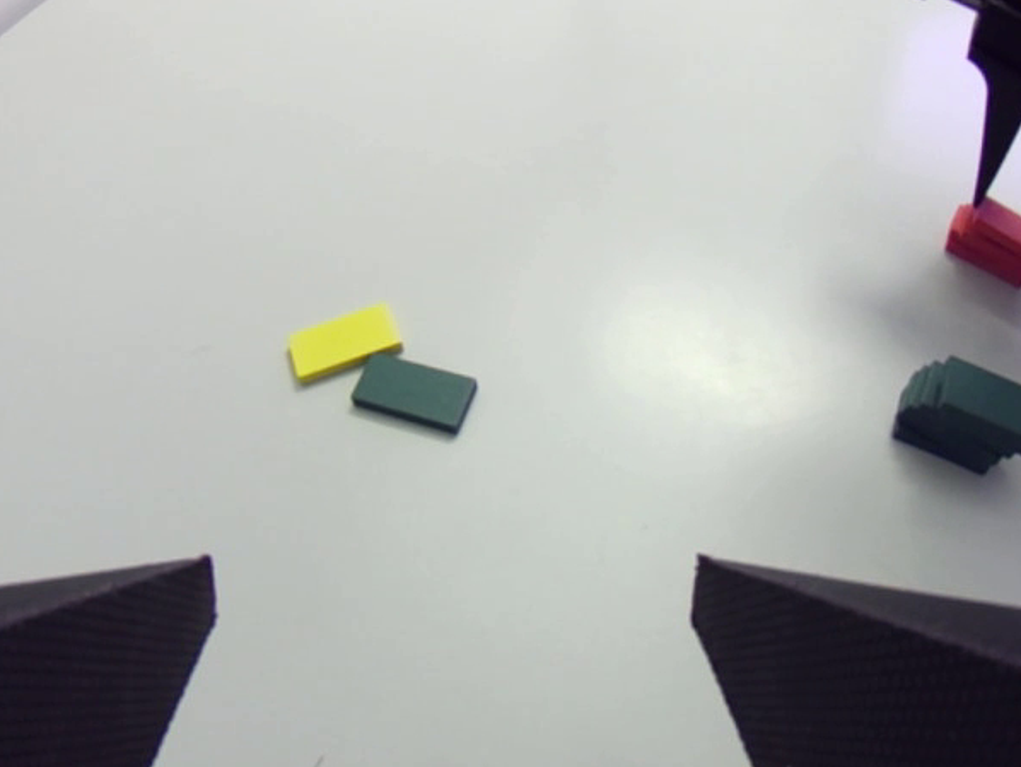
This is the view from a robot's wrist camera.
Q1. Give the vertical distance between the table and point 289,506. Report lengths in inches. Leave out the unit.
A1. 0.0

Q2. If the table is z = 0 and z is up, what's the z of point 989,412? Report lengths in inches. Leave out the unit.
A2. 1.4

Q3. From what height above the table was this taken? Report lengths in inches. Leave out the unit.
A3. 9.5

